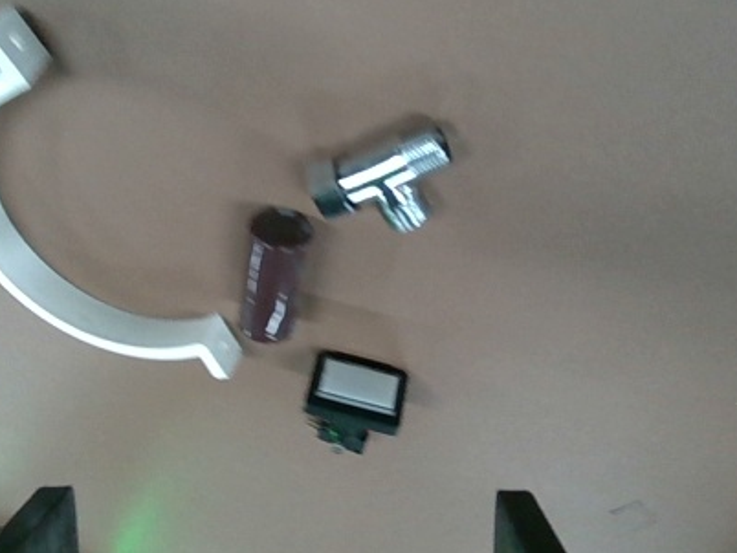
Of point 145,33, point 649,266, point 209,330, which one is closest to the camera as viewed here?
point 145,33

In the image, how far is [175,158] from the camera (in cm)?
31.7

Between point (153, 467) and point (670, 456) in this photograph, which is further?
point (153, 467)

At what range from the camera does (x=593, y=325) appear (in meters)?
0.34

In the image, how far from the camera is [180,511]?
49.8 cm

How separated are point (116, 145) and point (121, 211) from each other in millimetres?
37

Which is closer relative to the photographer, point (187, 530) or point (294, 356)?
point (294, 356)

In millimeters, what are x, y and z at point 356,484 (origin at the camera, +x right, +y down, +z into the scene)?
(-8, 130, 447)

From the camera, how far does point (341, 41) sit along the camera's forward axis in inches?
10.77

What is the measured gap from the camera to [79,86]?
301mm

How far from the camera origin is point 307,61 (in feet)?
0.92

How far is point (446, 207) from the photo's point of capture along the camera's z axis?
31.4cm

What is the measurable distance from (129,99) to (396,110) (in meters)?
0.12

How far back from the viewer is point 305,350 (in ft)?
1.25

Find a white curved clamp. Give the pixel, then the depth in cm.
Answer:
(10,253), 35.2 cm

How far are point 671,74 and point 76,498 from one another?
47.0 cm

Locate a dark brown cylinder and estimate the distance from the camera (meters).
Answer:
(274, 277), 0.317 meters

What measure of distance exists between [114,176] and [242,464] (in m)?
0.21

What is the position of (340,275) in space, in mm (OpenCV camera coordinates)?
(-14, -1, 346)

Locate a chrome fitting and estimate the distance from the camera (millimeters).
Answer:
[384,173], 285 millimeters
